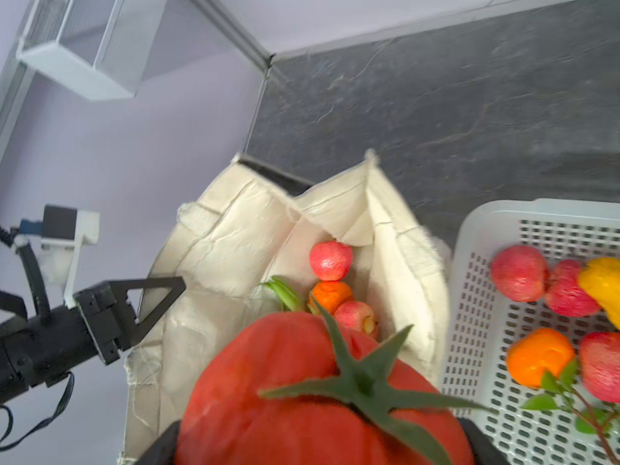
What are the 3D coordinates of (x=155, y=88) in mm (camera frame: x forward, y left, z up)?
(668, 296, 258)

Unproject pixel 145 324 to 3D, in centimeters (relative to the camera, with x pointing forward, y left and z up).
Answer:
(35.6, 17.3, -9.2)

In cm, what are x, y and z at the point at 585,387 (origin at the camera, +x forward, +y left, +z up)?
(30.7, -26.3, -13.9)

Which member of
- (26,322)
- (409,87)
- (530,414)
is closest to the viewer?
(26,322)

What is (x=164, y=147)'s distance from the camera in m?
0.69

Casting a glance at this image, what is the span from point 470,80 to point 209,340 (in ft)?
1.64

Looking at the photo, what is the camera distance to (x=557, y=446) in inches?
13.32

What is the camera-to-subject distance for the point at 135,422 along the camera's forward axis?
30.9 cm

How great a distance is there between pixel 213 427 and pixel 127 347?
0.33 meters

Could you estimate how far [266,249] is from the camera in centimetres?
43.5

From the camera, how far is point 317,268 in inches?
18.84

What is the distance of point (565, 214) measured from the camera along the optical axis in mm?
303

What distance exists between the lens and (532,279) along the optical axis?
0.33 m

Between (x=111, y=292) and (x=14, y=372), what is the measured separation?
92mm

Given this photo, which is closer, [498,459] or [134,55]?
[498,459]

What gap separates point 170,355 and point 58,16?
0.50m

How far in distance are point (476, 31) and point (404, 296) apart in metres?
0.43

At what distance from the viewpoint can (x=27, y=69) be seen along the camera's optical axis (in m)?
0.51

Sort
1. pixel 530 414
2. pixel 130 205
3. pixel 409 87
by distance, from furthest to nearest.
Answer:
pixel 130 205
pixel 409 87
pixel 530 414

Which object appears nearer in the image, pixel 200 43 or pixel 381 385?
pixel 381 385

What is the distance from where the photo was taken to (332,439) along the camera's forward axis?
64 millimetres

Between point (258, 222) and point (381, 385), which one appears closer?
point (381, 385)

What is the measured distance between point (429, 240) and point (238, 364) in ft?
0.72
